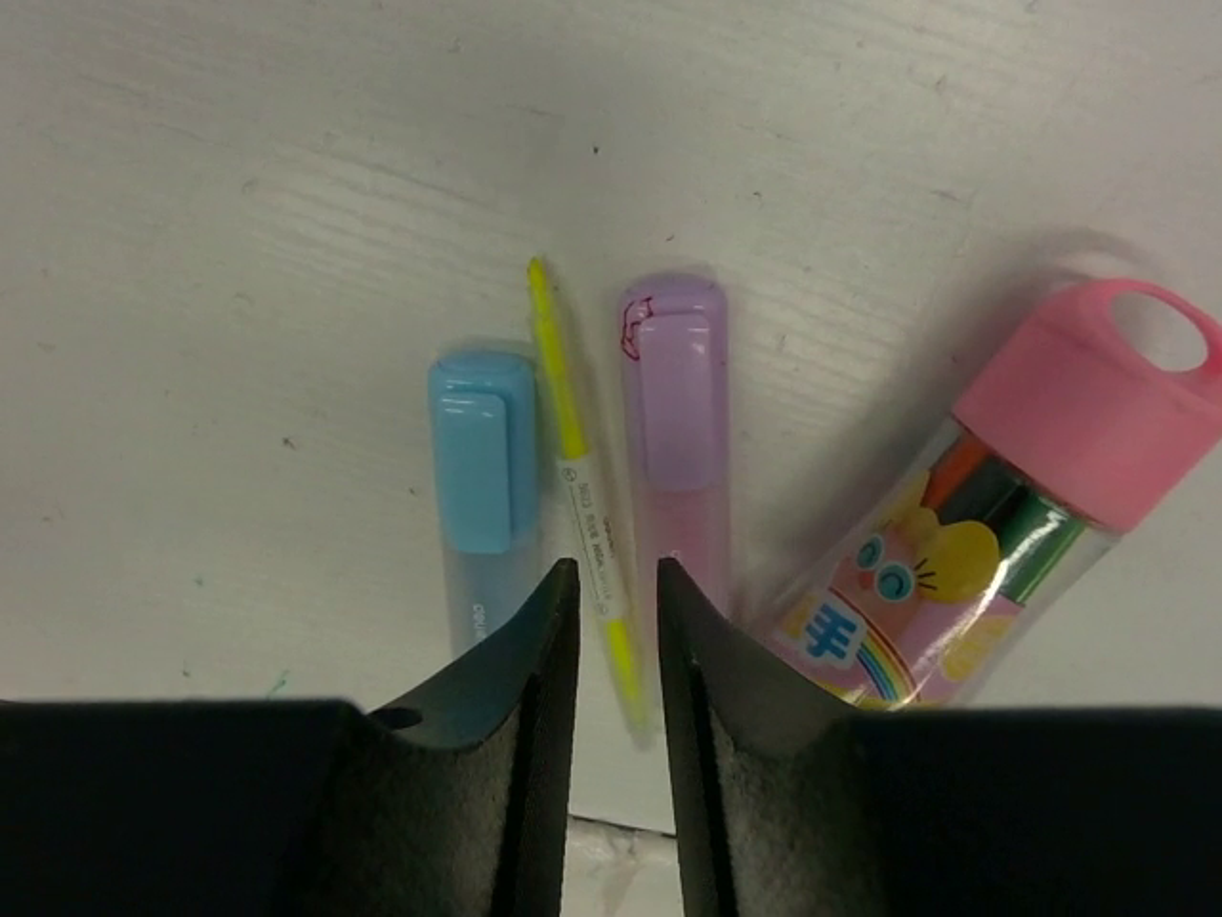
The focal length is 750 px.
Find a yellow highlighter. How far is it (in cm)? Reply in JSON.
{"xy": [575, 463], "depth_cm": 18.1}
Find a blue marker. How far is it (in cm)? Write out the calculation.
Pixel: (482, 390)
Endpoints: (439, 504), (536, 496)
Size in the image = √((536 - 439)² + (504 - 496)²) = 97 px
True size ≈ 2.2 cm
Depth = focal length · true size / size in the image = 750 · 2.2 / 97 = 17.0 cm
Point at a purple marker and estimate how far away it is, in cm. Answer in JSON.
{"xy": [673, 314], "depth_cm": 15.3}
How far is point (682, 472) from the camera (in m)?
0.167
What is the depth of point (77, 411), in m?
0.179
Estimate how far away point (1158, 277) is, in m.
0.160
